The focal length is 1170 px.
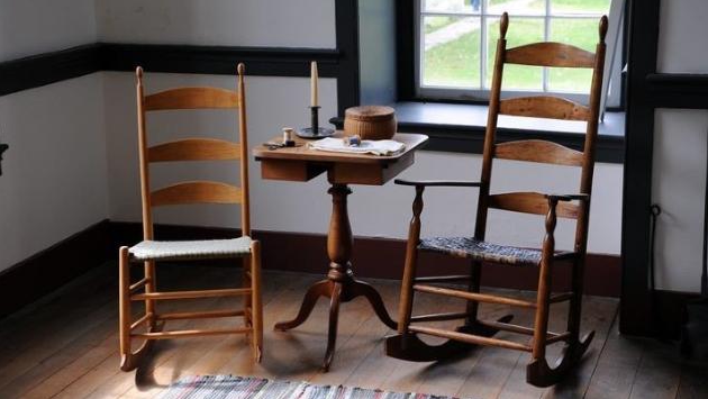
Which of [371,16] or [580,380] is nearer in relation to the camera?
[580,380]

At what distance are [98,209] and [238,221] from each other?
0.67 m

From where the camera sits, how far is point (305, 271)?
531 centimetres

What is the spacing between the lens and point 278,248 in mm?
5325

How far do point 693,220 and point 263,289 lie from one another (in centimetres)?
184

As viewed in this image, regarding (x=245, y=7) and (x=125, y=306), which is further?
(x=245, y=7)

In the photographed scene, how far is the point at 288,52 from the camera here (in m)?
5.07

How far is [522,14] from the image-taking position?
513 cm

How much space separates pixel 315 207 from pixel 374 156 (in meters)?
1.27

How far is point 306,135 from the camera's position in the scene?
4.30 meters

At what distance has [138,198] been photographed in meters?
5.47

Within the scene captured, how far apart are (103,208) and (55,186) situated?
436 mm

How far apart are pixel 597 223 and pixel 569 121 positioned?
1.64 feet

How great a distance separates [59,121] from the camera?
508 cm

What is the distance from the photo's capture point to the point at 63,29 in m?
5.11

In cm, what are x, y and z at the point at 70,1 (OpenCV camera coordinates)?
(-125, -87, 515)

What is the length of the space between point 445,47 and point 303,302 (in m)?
1.47

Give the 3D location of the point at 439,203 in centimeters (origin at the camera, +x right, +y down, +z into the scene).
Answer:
(37, 2, 506)

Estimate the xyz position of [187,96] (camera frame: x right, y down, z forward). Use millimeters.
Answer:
(-627, -389, 4399)

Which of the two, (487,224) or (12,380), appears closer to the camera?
(12,380)

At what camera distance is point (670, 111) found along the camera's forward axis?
4.34 m
